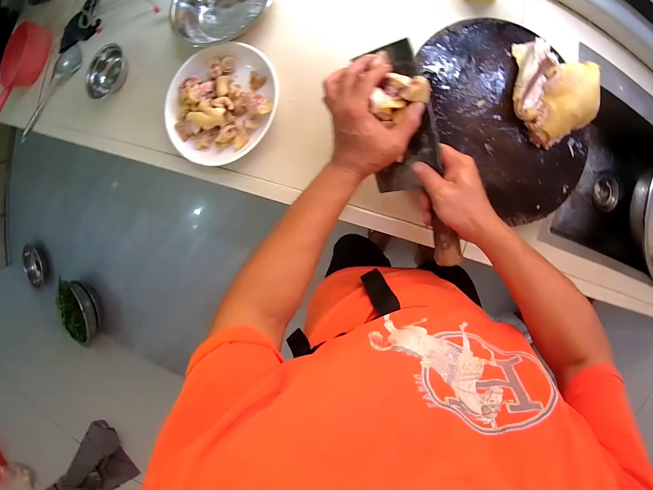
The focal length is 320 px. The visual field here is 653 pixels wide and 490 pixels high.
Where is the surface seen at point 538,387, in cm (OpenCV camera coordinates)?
(19.8, 14.1, 23.6)

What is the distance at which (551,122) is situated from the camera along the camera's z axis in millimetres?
385

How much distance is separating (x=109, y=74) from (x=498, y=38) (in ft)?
2.819

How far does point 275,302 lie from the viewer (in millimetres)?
366

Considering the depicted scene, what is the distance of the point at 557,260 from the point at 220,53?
29.95 inches

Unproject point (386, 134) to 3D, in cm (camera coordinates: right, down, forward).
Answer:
(7.1, -13.1, 36.3)

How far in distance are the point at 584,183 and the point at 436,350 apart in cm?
73.2

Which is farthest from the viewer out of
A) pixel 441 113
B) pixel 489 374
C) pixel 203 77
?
pixel 203 77

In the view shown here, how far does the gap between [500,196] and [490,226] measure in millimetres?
172

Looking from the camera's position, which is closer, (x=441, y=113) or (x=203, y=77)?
(x=441, y=113)

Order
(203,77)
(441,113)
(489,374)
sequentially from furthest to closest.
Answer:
(203,77) > (441,113) > (489,374)

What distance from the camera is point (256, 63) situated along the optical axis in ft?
1.633

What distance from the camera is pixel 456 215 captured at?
0.351 metres

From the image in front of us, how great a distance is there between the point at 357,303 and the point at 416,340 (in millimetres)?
165

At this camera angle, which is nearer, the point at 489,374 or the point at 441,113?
the point at 489,374

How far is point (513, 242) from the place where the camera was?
331 mm

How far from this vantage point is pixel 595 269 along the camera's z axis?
508 millimetres

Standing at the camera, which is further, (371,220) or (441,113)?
(371,220)

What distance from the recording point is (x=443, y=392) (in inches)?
9.69

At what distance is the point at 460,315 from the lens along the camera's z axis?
381 millimetres

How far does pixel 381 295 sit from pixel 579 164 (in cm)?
43.0

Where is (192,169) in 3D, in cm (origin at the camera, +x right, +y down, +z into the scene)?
(-25.7, -13.9, 56.2)

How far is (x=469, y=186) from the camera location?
13.44 inches
